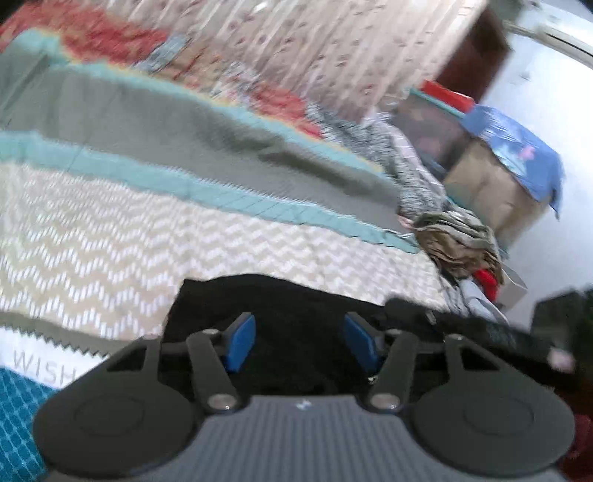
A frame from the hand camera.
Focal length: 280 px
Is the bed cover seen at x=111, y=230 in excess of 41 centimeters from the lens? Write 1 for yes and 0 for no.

0

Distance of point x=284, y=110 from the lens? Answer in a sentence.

Point x=284, y=110 is at a depth of 94.5 centimeters.

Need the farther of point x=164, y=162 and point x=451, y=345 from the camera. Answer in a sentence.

Given point x=164, y=162 and point x=451, y=345, the farther one from the lens is point x=164, y=162.

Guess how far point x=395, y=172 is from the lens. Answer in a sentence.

The distance between the lens and point x=395, y=172 is 109.9 centimeters.

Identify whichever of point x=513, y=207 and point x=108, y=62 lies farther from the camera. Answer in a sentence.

Seen from the camera, of point x=513, y=207 and point x=108, y=62 the further one is point x=513, y=207.

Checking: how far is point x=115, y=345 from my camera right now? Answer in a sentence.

The distance between the camera and point x=115, y=345 comes out to 20.3 centimeters.

